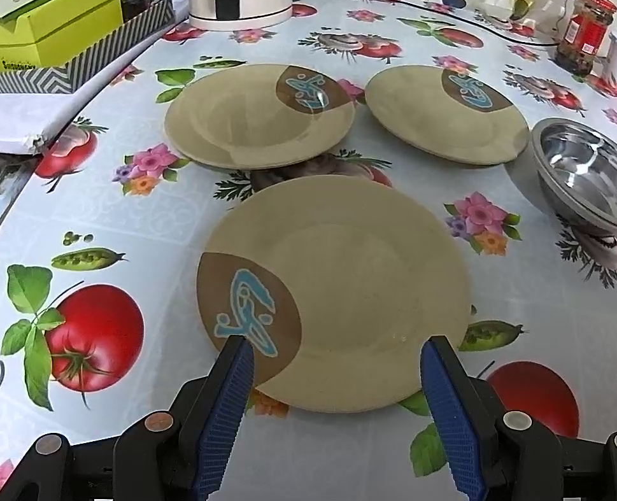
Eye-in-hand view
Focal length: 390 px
From the viewpoint of this photo, pixel (x=49, y=326) is 195 mm away.
From the viewpoint of this photo, pixel (x=498, y=228) is 248 mm away.
From the viewpoint of this photo, pixel (x=239, y=178) is 268 mm away.
From the viewpoint of this photo, pixel (x=57, y=306) is 203 mm away.
From the viewpoint of this photo, pixel (x=383, y=95) is 315 mm away.
From the viewpoint of this photo, pixel (x=185, y=321) is 203 mm away.
